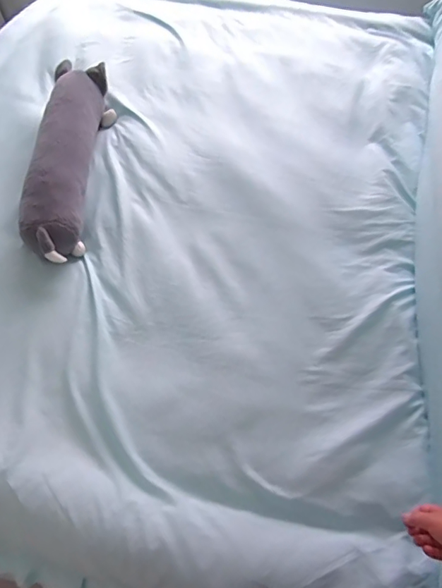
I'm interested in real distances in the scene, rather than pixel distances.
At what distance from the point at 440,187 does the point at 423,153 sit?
161 mm

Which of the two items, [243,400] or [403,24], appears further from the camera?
[403,24]

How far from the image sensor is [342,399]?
2.682ft

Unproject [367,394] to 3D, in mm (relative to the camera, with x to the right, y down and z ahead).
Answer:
(275, 189, 824)

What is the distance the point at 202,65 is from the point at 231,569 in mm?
1319

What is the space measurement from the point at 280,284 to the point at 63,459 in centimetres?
53.7

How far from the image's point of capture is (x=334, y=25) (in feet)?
4.983

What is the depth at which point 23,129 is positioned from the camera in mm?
1184

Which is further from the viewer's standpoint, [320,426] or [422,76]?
[422,76]

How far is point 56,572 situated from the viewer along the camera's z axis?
71.7 cm

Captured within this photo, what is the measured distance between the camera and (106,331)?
889mm

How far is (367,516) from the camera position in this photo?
28.51 inches

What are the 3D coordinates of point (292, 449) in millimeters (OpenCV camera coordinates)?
(125, 271, 763)

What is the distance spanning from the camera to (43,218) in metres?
0.920

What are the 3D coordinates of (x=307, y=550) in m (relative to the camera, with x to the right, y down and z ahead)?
(0.138, 0.409, 0.699)

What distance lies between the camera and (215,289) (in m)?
0.944

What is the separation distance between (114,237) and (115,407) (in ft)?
1.326

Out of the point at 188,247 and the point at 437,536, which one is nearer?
the point at 437,536

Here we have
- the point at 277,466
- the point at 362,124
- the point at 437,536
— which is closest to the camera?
the point at 437,536

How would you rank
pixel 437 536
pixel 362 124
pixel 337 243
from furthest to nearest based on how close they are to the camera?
pixel 362 124
pixel 337 243
pixel 437 536

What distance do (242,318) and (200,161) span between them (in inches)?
18.33

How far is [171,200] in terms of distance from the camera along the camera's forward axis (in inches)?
42.61

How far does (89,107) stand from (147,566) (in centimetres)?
104.8
